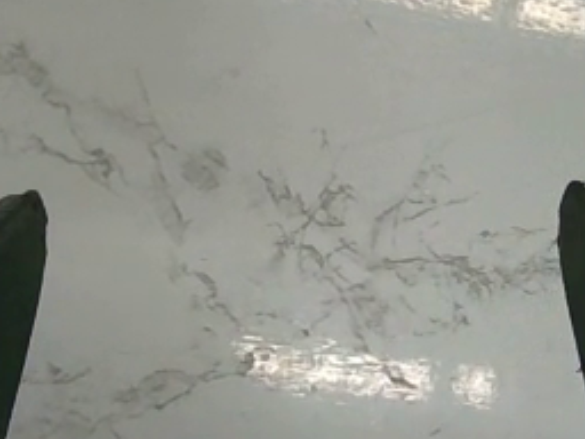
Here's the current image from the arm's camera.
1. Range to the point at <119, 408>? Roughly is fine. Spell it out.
Twenty-seven centimetres.
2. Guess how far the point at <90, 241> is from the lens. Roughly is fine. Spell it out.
Twenty-seven centimetres.
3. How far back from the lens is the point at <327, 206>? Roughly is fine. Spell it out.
Twenty-eight centimetres.
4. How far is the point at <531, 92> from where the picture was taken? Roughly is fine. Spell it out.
Twenty-nine centimetres.
